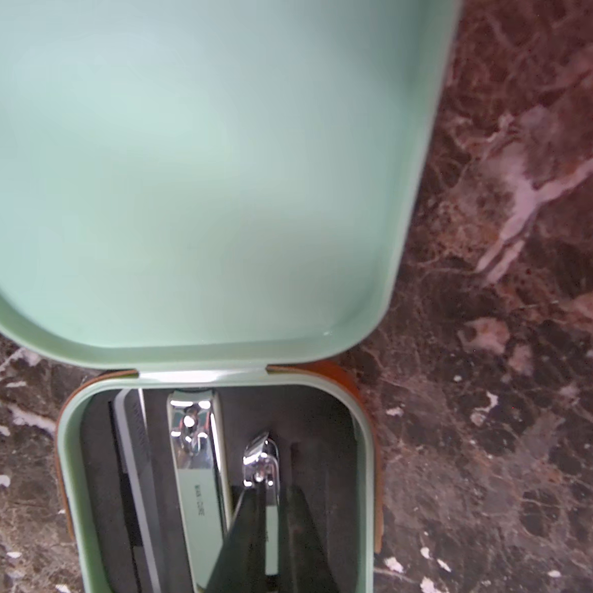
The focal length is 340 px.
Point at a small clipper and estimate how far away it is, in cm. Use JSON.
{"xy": [193, 407], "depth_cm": 11.7}
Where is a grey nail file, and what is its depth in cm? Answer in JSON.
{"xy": [129, 403], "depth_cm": 11.9}
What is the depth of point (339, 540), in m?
0.128
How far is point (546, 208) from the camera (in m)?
0.109
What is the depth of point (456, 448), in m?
0.126
